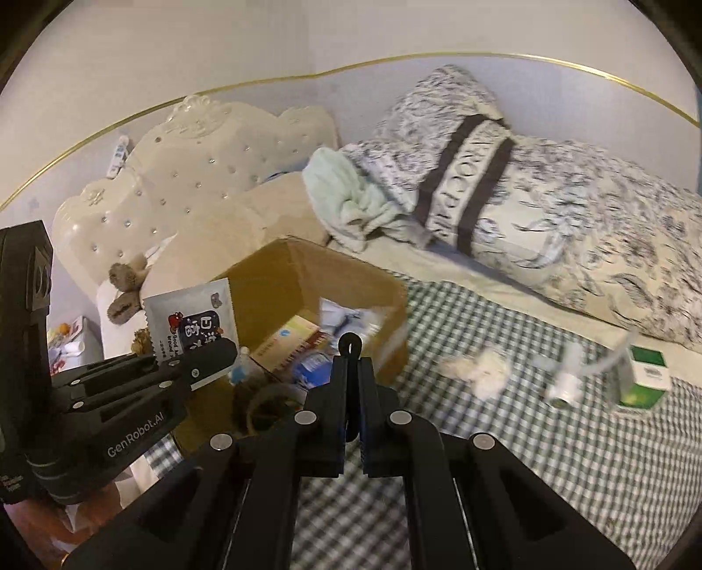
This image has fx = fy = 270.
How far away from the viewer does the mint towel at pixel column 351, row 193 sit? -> Around 61.8 cm.
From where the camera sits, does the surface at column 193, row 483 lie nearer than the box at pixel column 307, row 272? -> Yes.
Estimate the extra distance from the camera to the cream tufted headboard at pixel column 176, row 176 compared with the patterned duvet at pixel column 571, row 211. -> Approximately 53.6 cm.
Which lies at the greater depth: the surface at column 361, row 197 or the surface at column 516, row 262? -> Farther: the surface at column 361, row 197
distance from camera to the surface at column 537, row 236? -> About 36.3 cm from the camera.
